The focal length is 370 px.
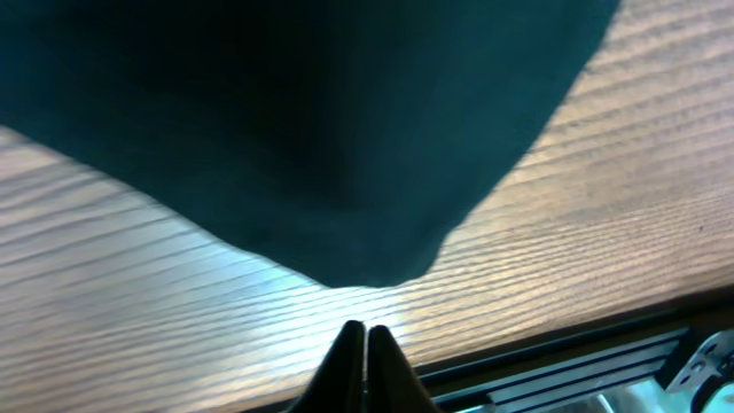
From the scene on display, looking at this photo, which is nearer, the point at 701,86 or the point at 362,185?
the point at 362,185

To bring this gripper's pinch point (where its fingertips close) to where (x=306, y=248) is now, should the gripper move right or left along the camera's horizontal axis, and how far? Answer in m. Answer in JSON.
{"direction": "left", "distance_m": 0.021}

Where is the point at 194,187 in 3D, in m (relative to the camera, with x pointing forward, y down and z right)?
(0.112, -0.006, -0.053)

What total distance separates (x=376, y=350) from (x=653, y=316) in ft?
0.785

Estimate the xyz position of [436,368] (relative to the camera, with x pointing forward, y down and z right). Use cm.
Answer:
(21.1, 9.1, 3.8)

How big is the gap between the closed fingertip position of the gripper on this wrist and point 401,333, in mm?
101

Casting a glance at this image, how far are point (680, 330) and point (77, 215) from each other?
31.3cm

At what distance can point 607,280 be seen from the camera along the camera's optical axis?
8.03 inches

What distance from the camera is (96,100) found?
0.095 metres

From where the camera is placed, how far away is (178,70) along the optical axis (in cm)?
9.4

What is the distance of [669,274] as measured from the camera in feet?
0.706

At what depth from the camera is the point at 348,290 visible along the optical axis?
0.535 ft

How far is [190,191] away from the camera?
11.3cm

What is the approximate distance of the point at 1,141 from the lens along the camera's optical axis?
0.100 meters

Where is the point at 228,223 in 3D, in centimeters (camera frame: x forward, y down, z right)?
(12.2, 0.5, -4.6)

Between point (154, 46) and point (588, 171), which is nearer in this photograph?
point (154, 46)

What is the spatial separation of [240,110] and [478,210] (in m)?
0.099

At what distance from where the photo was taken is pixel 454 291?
18.0 cm

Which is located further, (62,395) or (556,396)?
(556,396)

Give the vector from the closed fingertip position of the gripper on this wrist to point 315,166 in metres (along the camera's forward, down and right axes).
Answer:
(0.020, -0.046, -0.015)

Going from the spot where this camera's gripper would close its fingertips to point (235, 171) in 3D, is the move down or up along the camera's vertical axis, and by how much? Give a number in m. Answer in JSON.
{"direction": "up", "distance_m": 0.045}

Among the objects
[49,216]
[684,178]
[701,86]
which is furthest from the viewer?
[684,178]

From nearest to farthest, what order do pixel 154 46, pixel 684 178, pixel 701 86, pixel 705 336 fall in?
pixel 154 46 < pixel 701 86 < pixel 684 178 < pixel 705 336

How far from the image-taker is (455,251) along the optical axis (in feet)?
0.538

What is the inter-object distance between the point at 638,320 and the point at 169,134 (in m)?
0.273

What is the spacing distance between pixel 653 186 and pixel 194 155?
19.1 cm

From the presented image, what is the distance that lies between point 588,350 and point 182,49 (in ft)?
0.826
